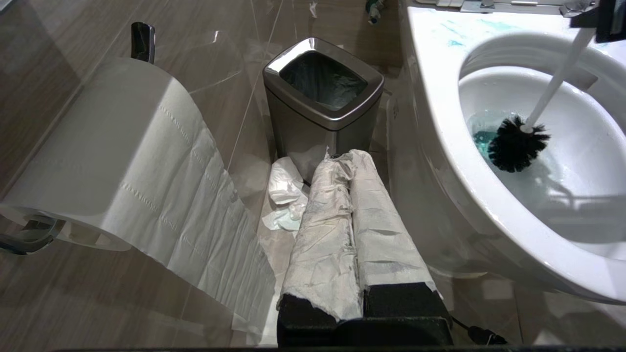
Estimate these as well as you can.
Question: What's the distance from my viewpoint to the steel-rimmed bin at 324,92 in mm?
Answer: 781 millimetres

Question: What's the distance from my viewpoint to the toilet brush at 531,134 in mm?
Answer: 564 millimetres

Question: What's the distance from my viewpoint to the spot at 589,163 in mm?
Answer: 533 millimetres

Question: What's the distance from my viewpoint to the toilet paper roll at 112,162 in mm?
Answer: 161 millimetres

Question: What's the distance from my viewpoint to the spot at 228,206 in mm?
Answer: 307 millimetres

